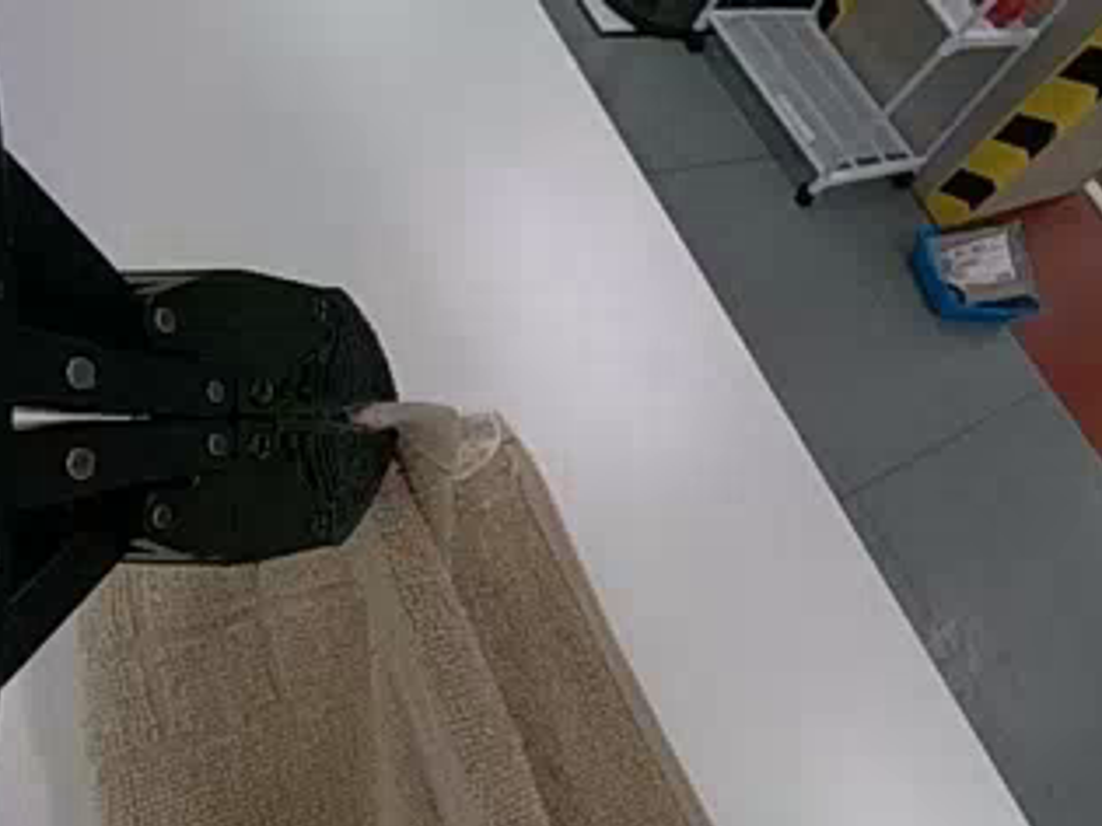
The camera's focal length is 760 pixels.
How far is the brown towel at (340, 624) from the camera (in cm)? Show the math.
Actual span ≈ 17.2 cm
Edges: (82, 624), (603, 624)
Span in the image = 603 - 82 = 521 px
Depth = focal length · actual span / span in the image = 760 · 17.2 / 521 = 25.1 cm
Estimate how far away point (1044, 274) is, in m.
2.12
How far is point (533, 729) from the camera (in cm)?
27.2
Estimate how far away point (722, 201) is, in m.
1.69
